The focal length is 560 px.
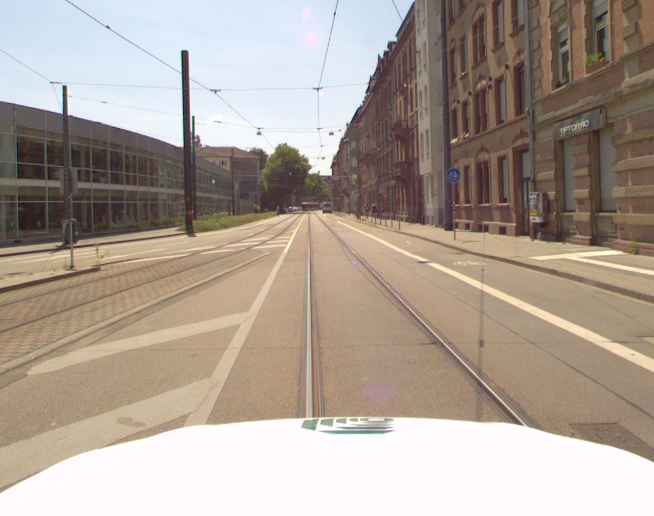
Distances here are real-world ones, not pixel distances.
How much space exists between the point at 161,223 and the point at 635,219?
38.1 metres

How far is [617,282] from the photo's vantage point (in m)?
9.56

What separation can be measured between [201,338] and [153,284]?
17.3 ft

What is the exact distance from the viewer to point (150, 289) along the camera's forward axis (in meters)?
10.9

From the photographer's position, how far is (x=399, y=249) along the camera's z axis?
769 inches

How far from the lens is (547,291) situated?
955 centimetres

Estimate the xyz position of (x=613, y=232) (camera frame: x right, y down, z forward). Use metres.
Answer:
(7.86, -0.71, 15.21)

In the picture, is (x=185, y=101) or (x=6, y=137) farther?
(x=185, y=101)

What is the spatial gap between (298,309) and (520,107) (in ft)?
54.0

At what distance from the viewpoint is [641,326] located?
6.80 metres

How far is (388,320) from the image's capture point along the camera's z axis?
7548 mm

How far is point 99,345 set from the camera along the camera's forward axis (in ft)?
21.3

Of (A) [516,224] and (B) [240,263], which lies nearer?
(B) [240,263]

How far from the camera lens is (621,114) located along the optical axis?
1415 centimetres

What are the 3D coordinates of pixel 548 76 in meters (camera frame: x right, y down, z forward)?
(7.45, -6.02, 18.21)

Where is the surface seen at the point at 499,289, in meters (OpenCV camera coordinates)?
(3.03, 0.52, 9.82)

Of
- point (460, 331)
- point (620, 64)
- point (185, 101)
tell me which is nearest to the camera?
point (460, 331)

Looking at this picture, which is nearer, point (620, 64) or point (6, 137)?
point (620, 64)

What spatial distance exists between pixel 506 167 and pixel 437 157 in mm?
11055

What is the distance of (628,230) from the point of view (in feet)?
46.7

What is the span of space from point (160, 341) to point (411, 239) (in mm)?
19273

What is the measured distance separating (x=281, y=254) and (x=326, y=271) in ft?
17.3

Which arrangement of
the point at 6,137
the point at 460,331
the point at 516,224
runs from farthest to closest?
the point at 6,137, the point at 516,224, the point at 460,331
